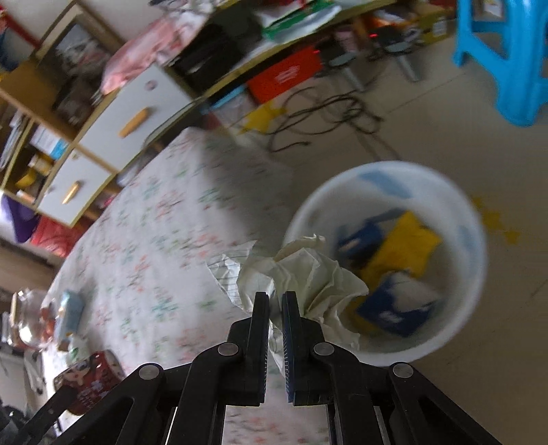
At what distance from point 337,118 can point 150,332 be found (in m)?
0.657

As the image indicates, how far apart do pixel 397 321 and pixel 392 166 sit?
0.580 ft

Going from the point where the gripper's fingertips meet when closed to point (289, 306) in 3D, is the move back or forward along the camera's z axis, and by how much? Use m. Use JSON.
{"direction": "back", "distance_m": 0.033}

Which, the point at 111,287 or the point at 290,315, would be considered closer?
the point at 290,315

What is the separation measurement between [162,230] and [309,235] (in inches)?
8.30

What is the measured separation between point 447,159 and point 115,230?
0.733 metres

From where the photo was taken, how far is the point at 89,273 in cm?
37.8

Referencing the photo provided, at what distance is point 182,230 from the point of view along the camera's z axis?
0.284 meters

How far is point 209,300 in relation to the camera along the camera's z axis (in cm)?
23.1

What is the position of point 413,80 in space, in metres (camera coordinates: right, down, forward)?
(0.428, -0.455, 0.481)

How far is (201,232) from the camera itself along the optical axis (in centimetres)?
26.7

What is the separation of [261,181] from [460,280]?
312 mm

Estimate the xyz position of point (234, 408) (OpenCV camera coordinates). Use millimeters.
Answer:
(-39, 182, 176)

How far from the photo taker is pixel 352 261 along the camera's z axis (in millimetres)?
269

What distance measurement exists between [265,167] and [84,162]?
0.698m

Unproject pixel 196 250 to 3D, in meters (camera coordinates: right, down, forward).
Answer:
(-0.092, 0.024, 0.263)

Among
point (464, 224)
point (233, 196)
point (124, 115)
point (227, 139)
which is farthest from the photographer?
point (124, 115)

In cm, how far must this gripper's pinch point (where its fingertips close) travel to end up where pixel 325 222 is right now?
13.6

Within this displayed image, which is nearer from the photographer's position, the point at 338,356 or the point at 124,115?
the point at 338,356

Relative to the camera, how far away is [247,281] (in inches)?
5.13

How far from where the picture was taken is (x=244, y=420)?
0.166 metres

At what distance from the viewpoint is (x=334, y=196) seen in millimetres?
233

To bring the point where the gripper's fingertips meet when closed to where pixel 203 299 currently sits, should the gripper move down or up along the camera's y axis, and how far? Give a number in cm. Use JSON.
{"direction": "down", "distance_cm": 4.1}

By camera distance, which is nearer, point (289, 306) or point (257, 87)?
point (289, 306)

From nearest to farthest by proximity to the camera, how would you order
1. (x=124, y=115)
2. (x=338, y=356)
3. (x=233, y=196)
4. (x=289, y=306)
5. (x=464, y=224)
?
1. (x=338, y=356)
2. (x=289, y=306)
3. (x=464, y=224)
4. (x=233, y=196)
5. (x=124, y=115)

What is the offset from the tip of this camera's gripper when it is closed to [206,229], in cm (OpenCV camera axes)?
(-8.1, -3.6, 13.5)

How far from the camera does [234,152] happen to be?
0.369 meters
